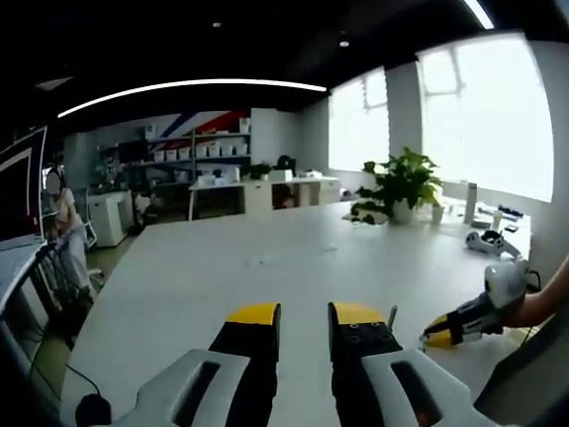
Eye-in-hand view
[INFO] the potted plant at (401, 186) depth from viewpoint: 87 cm
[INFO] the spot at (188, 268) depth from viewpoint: 54 cm
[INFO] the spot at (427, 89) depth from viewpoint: 203 cm
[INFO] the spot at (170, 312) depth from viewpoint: 35 cm
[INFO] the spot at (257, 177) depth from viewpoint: 320 cm
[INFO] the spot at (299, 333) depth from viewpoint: 31 cm
